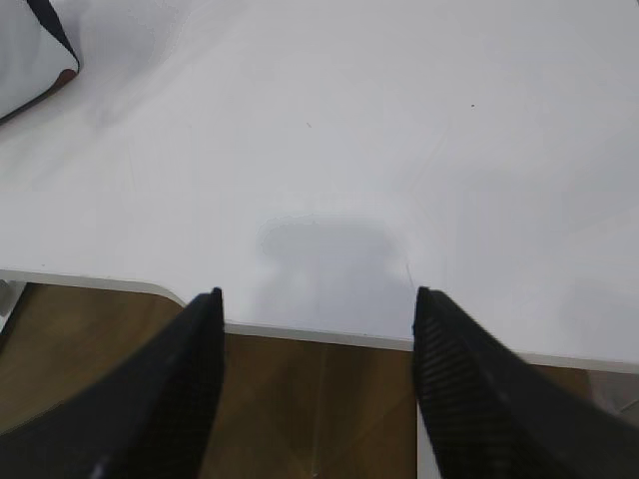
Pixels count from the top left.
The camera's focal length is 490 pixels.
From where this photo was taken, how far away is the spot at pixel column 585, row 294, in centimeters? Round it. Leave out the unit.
35
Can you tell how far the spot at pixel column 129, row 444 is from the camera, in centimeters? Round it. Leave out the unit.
6
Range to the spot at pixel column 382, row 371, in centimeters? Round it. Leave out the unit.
116
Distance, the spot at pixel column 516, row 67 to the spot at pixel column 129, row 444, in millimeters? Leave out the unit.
523
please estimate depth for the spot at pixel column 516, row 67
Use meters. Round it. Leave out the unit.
0.50
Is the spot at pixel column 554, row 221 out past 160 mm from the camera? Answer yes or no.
Yes.
